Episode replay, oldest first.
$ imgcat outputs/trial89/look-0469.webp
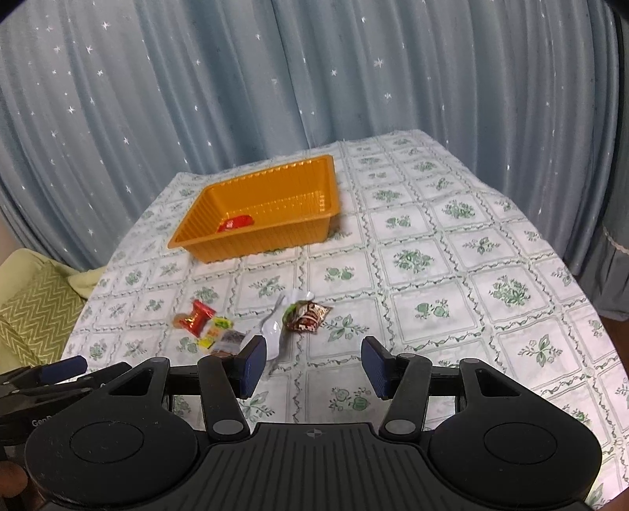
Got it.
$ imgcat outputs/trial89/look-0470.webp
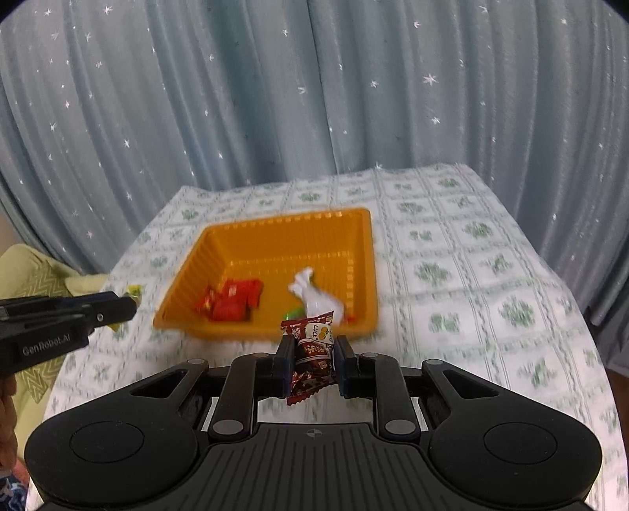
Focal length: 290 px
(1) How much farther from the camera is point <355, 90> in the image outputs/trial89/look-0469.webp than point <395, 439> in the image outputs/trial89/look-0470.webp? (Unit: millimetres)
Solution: 680 mm
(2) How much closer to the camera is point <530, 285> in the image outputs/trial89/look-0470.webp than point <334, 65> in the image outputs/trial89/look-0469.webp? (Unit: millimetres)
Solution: 361 mm
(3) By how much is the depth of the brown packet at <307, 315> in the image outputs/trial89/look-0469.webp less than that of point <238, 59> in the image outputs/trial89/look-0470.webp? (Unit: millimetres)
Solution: 248 mm
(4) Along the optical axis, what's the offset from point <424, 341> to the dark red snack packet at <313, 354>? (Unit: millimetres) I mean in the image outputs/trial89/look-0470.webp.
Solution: -184 mm
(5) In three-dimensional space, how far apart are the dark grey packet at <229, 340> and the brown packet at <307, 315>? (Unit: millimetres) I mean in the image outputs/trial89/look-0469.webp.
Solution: 94 mm
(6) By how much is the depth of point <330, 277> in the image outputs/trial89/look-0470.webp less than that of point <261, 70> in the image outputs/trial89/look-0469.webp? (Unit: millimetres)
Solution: 216 mm
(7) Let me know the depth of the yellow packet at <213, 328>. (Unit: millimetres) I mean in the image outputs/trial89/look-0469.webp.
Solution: 351 mm
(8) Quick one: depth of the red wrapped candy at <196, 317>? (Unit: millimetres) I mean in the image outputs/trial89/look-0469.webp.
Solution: 366 mm
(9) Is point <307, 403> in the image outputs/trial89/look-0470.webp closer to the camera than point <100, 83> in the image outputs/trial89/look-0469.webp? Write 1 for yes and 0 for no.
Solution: 1
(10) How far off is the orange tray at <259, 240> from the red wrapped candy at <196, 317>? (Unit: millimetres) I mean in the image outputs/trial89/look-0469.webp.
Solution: 145 mm
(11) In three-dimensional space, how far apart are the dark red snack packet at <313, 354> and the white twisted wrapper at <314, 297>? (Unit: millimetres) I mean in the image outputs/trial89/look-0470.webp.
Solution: 226 mm
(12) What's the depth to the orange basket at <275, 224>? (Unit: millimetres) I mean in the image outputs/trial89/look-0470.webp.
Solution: 447 mm
